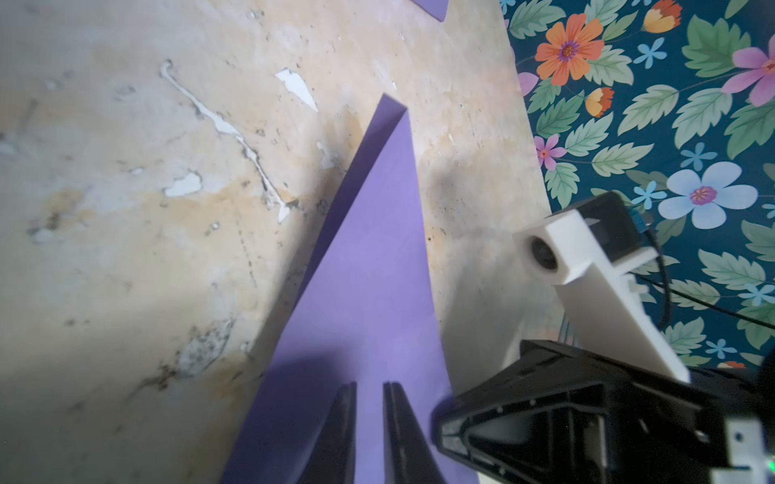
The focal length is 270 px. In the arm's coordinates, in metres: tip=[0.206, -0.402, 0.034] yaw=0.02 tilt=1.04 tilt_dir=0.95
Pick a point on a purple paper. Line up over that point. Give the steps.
Purple paper: at (361, 328)
Spot straight below the gripper: (337, 387)
Error right in the picture ≈ 0.003 m
Error up in the picture ≈ 0.021 m
Picture right, in the arm's axes = (cos(yaw), sin(yaw)) = (cos(0.02), sin(0.02)) = (1.000, 0.020)
Picture up, in the arm's axes = (-sin(yaw), cos(yaw)) = (-0.020, 1.000)
Move = error right × picture right + error up × picture up = 0.003 × (1.000, 0.020) + 0.021 × (-0.020, 1.000) = (0.003, 0.021) m
New position = tip + move = (0.206, -0.402) + (0.003, 0.021) = (0.209, -0.381) m
Distance to move = √(0.003² + 0.021²) = 0.021 m
Lined up before the move (within 0.02 m)? 0.021 ≥ 0.02, so no
